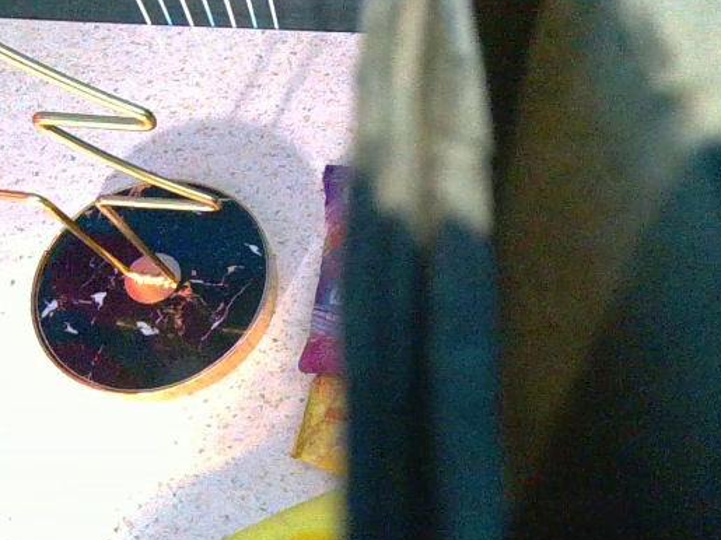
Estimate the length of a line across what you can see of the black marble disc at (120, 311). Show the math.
Physical size ≈ 15.0 cm
Endpoints: (39, 339), (268, 260)
Apparent size = sqrt((268 - 39)^2 + (339 - 260)^2) = 242 px
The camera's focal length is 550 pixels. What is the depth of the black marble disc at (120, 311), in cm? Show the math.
Distance = focal length * physical size / apparent size = 550 * 15.0 / 242 = 34.1 cm
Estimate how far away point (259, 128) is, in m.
0.43
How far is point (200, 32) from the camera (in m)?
0.47
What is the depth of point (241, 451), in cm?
33.7
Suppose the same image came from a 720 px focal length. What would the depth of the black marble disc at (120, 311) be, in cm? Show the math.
Distance = focal length * physical size / apparent size = 720 * 15.0 / 242 = 44.6 cm
